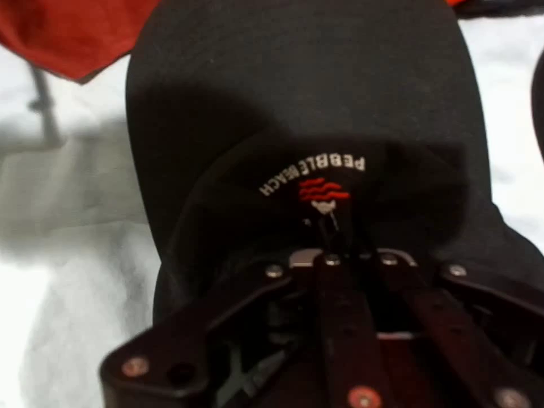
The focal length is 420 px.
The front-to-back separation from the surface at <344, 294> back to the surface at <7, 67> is 136 mm.
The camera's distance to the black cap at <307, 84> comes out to 137 mm.
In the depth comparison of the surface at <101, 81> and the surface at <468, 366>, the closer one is the surface at <468, 366>.
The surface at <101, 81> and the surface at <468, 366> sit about 232 mm from each other.
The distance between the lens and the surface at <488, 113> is 220 mm.
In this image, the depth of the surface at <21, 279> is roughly 252 mm.
